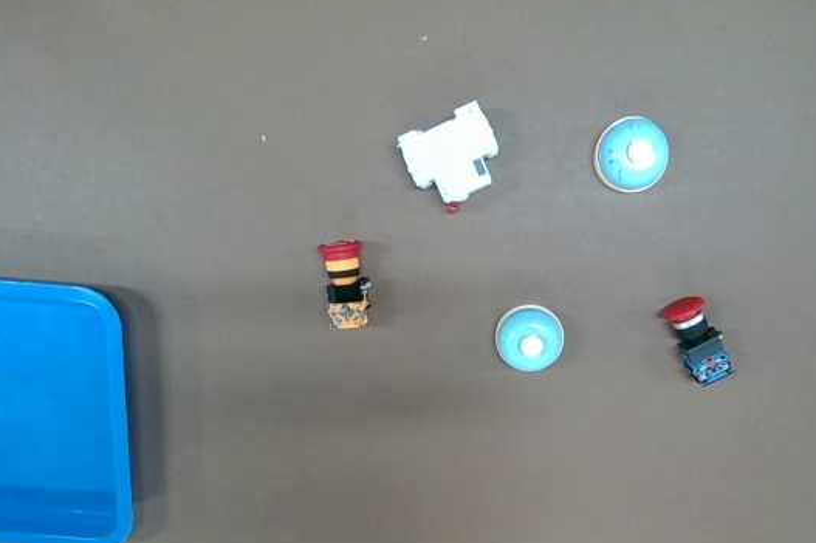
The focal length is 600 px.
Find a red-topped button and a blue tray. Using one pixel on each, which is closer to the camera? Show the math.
Red-topped button: at (685, 308), depth ≈ 53.7 cm
Blue tray: at (62, 444), depth ≈ 59.5 cm
Compare the depths: 53.7 < 59.5
Closer to the camera: red-topped button
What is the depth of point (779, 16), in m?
0.51
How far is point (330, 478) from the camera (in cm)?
60.2
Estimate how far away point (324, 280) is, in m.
0.56
